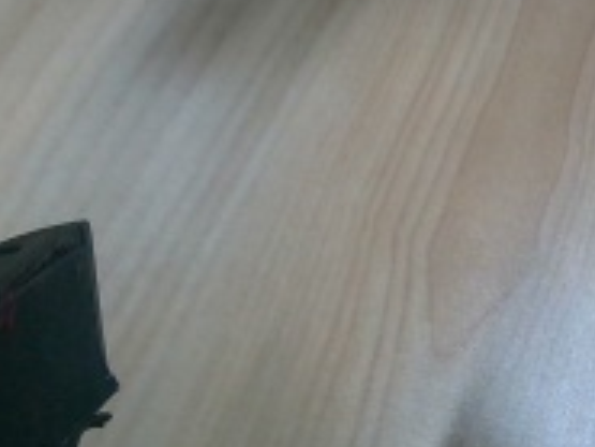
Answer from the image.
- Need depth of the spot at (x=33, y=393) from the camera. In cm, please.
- That's 6.9 cm.
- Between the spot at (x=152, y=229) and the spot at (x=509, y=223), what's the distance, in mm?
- It's about 77 mm.
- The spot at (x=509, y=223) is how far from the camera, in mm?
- Estimated at 151 mm.
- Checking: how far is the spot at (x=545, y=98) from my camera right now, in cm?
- I'd estimate 16.7 cm.
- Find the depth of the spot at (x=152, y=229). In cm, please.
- Depth: 14.7 cm.
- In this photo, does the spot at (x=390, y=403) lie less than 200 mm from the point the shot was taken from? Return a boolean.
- true
